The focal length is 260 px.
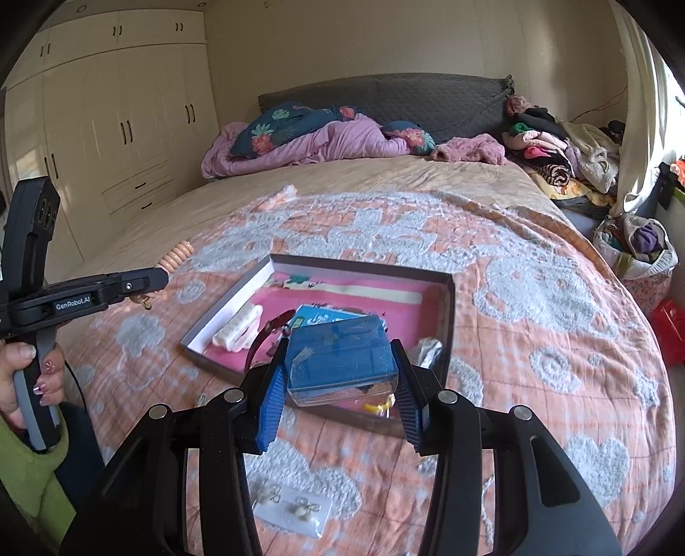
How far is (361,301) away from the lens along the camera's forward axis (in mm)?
371

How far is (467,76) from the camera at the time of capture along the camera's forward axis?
54.02 inches

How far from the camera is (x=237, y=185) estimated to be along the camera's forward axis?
1254 mm

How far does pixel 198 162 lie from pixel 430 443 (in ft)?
9.740

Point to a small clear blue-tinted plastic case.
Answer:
(341, 353)

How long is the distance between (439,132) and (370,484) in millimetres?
2019

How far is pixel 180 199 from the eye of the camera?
4.136ft

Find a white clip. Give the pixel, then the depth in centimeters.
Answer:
[238, 329], 29.7 centimeters

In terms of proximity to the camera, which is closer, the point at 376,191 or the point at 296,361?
the point at 296,361

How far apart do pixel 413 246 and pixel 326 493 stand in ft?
1.420

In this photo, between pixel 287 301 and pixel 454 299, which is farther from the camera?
pixel 287 301

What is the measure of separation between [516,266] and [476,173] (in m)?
0.748

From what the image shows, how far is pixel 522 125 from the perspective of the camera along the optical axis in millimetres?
1115

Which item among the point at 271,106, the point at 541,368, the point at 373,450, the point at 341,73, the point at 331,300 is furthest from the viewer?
the point at 271,106

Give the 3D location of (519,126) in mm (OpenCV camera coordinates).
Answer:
(1105, -951, 1129)

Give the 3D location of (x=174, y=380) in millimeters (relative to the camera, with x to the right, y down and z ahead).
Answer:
(-216, 130, 275)

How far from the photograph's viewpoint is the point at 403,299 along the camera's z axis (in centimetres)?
36.6

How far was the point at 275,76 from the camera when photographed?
74.83 inches

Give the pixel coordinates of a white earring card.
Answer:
[296, 509]

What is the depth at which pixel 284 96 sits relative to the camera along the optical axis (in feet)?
6.223
